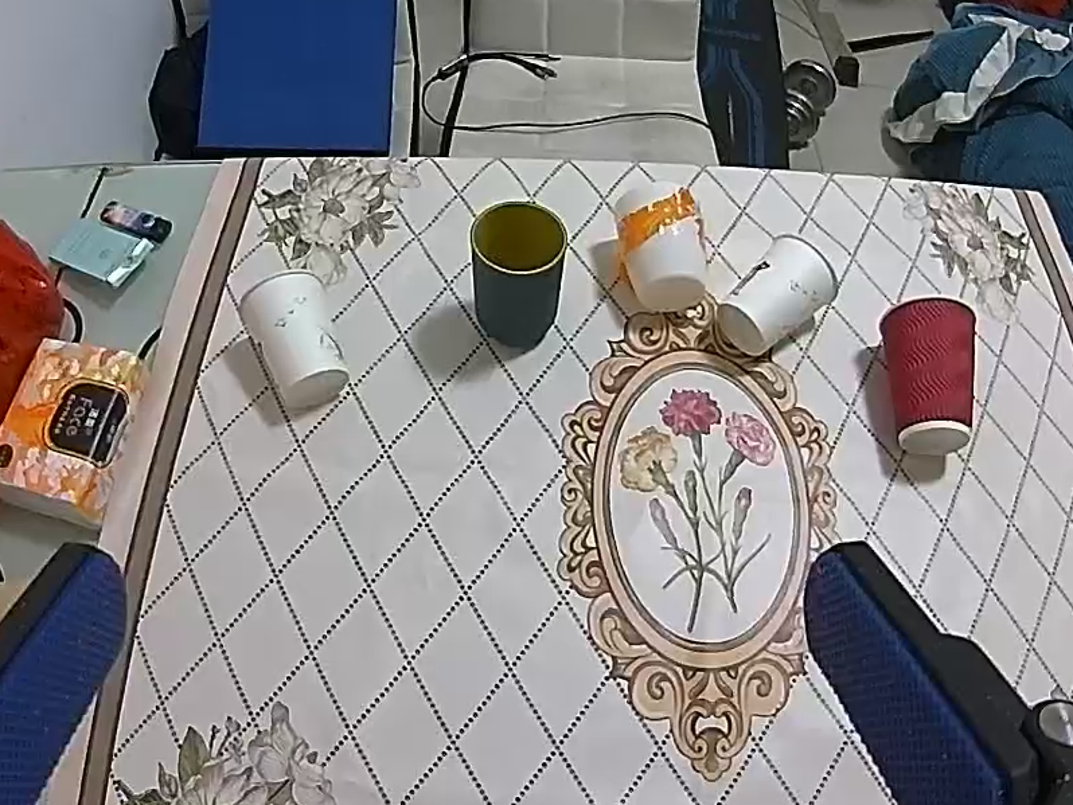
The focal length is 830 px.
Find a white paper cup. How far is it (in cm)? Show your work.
Location: (295, 337)
Endpoints: (272, 275), (317, 409)
Apparent size = sqrt((317 - 272)**2 + (409 - 275)**2) = 141 px
Actual size ~ 10.8 cm
Depth = focal length * actual size / apparent size = 830 * 10.8 / 141 = 63.6 cm
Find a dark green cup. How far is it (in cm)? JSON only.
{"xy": [517, 272], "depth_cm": 58.5}
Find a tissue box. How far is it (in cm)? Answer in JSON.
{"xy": [63, 426], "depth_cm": 57.1}
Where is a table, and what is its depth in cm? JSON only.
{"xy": [405, 604], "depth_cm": 54.4}
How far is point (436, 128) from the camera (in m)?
1.306
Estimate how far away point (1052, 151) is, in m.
1.372
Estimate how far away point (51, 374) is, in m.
0.599
